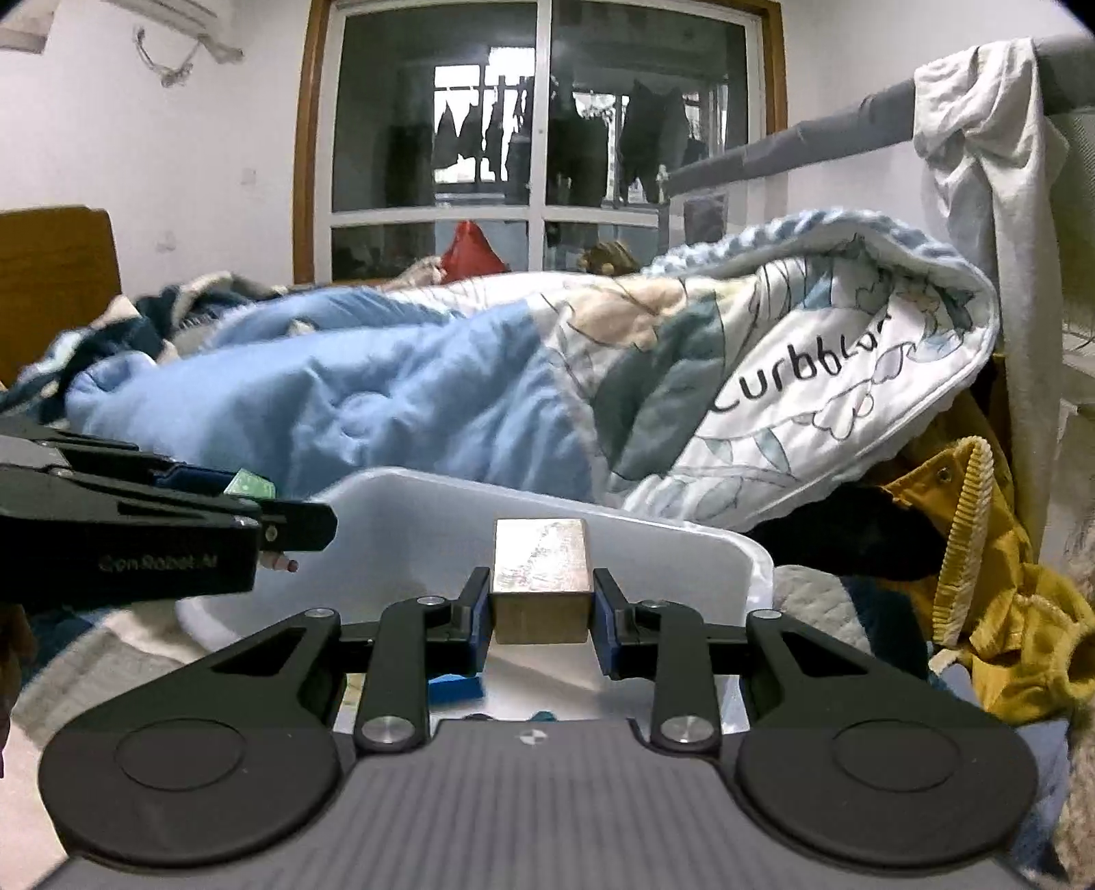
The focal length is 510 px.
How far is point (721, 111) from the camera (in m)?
2.068
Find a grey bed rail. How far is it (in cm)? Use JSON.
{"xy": [822, 144], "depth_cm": 52.2}
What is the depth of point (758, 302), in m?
0.343
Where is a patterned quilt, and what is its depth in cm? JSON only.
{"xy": [808, 391], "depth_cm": 31.3}
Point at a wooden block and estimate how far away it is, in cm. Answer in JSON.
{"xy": [543, 579], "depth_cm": 12.5}
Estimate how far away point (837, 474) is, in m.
0.288
